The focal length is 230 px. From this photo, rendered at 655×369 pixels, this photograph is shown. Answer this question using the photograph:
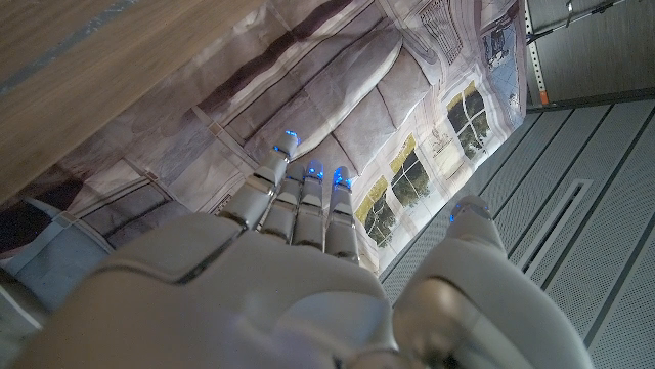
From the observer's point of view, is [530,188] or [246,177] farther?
[530,188]

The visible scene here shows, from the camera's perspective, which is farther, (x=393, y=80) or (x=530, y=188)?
(x=530, y=188)

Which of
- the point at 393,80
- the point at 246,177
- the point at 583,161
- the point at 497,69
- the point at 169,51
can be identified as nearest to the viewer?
the point at 169,51

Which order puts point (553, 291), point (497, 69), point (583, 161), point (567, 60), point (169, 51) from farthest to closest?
point (567, 60), point (583, 161), point (553, 291), point (497, 69), point (169, 51)

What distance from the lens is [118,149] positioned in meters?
0.489

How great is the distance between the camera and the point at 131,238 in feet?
1.713

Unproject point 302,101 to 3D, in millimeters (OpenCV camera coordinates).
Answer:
(-71, -204, 559)

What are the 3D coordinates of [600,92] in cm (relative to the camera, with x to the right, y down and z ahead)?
(192.5, -66.1, 164.3)

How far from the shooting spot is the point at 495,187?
1.685 metres

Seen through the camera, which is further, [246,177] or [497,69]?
[497,69]

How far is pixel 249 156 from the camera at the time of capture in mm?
557

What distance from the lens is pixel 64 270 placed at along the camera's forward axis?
1.506 ft

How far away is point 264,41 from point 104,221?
20.33 inches

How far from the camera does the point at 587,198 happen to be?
1265 millimetres

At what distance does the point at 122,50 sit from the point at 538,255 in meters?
1.735

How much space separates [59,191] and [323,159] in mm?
549

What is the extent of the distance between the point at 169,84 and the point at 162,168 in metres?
0.172

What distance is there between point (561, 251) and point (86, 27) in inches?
69.65

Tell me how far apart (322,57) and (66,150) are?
0.553 meters

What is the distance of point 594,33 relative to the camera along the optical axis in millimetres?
1447

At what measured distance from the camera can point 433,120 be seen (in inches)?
32.34

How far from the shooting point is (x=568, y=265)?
1099 mm

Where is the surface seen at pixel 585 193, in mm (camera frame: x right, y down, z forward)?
(1433, 2, 1290)
